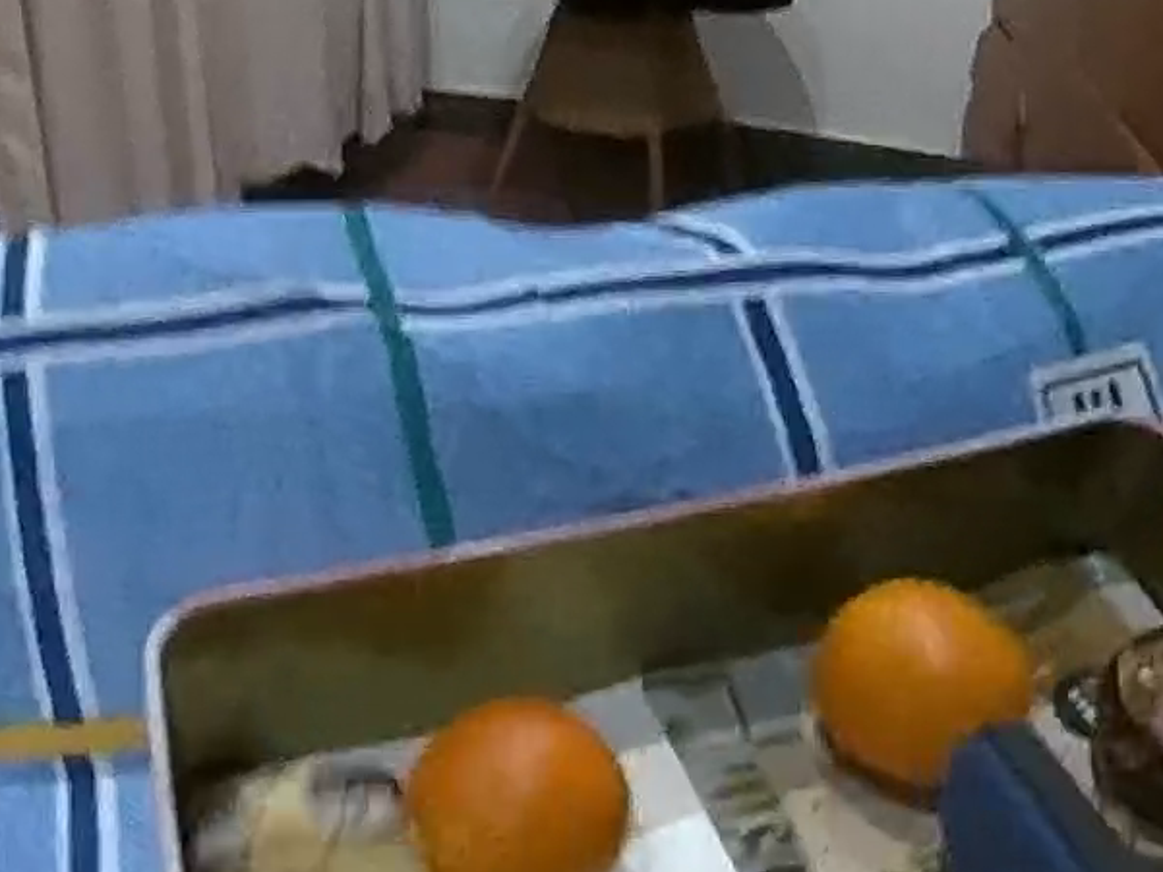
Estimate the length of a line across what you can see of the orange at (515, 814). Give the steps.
True size: about 3.2 cm
Opposite edges: (420, 850), (623, 774)
Size in the image = sqrt((623 - 420)^2 + (850 - 774)^2) = 217 px
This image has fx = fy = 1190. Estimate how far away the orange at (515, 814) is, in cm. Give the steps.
Distance = focal length * true size / size in the image = 1190 * 3.2 / 217 = 17.5 cm
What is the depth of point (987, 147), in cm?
187.9
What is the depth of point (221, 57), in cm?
188.8
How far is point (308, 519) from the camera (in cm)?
22.7
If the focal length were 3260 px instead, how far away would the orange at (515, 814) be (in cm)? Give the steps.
Distance = focal length * true size / size in the image = 3260 * 3.2 / 217 = 48.1 cm
